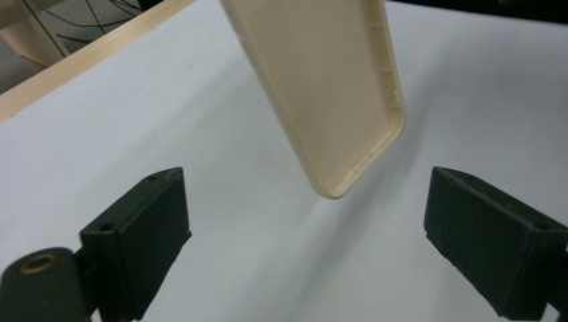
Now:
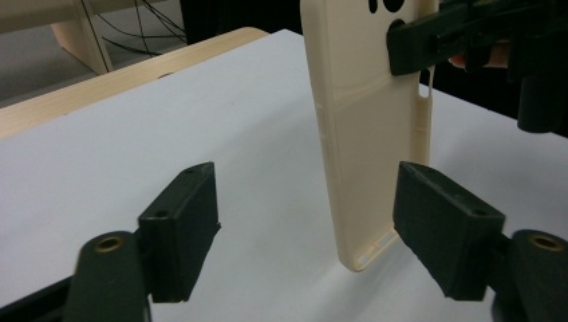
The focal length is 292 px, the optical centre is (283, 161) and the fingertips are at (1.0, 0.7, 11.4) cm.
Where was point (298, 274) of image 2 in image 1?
[280, 218]
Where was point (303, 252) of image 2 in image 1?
[283, 196]
